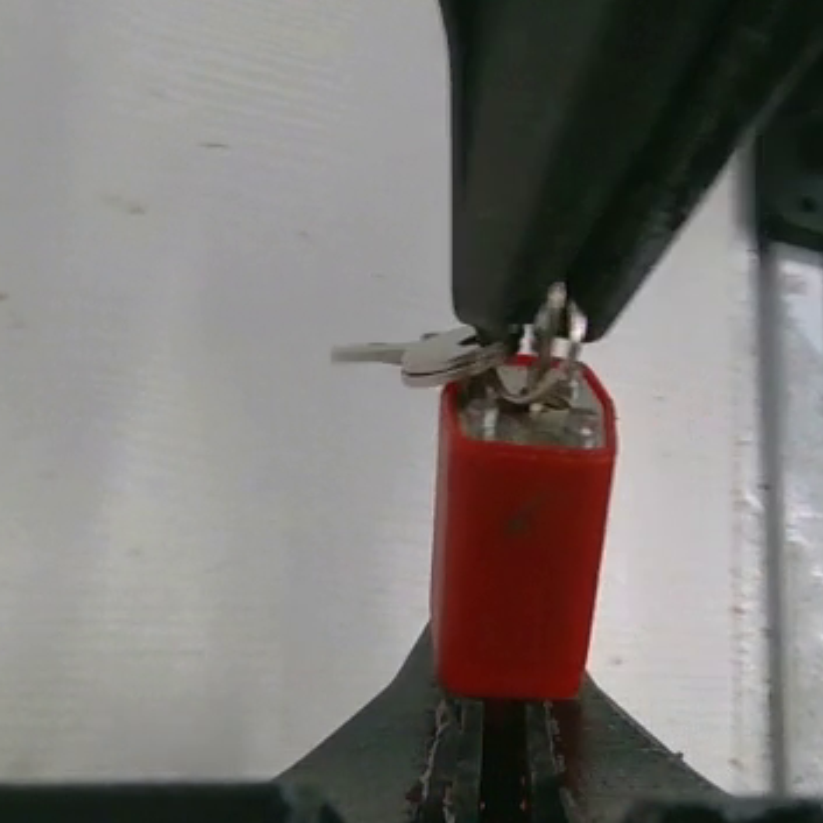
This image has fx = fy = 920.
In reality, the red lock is 17 mm wide.
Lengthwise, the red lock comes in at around 32 mm.
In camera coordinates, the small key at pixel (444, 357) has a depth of 104 mm.
